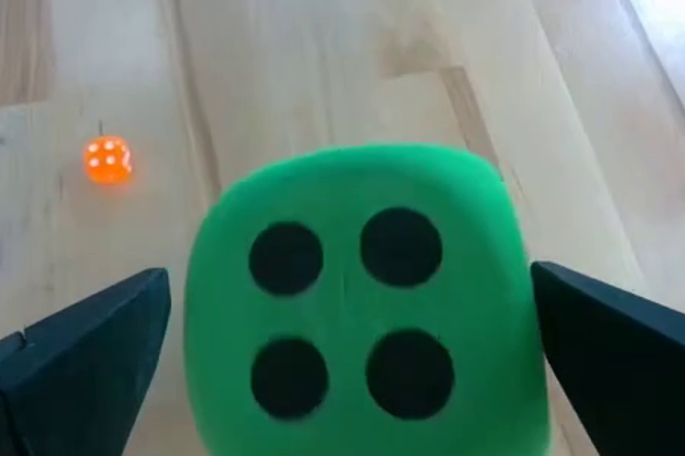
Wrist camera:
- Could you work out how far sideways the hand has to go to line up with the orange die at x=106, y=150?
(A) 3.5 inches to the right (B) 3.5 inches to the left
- B
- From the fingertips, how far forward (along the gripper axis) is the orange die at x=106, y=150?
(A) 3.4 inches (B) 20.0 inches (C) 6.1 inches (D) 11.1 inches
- A
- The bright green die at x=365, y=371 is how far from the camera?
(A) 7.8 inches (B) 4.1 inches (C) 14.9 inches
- B
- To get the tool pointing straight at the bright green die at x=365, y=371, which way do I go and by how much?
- 0.0 inches to the right, 0.5 inches down
